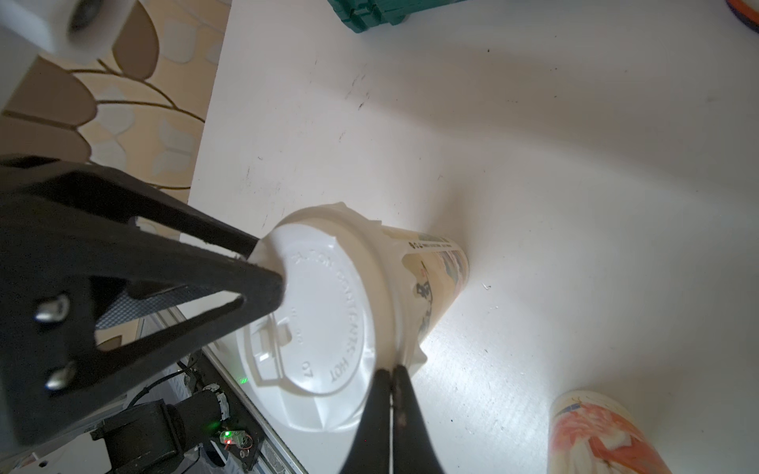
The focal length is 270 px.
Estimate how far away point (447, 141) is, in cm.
25.9
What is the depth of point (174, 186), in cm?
54.0
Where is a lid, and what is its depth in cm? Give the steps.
Pixel: (306, 349)
Opposite edges: (300, 223), (311, 430)
Size in pixels = √((311 − 300)² + (430 − 223)²) = 207 px
True size ≈ 9.1 cm
Depth = focal length × true size ÷ size in pixels = 270 × 9.1 ÷ 207 = 11.9 cm
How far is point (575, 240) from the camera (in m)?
0.210
